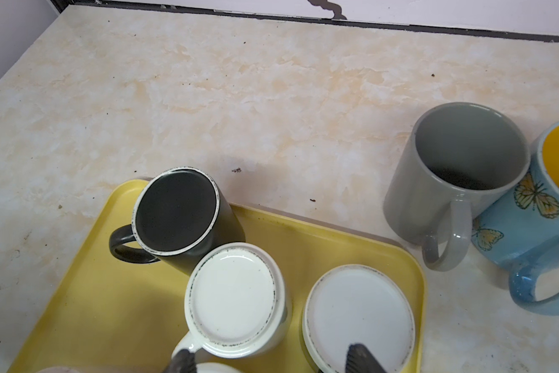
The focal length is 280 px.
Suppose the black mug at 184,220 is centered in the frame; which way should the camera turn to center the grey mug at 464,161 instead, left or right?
Right.

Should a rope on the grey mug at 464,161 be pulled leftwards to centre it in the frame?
Yes.

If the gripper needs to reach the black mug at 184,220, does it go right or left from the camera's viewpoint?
Left.

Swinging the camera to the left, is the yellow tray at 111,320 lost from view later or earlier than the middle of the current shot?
Later.

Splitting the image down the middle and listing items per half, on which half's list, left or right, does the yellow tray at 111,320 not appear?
Right.

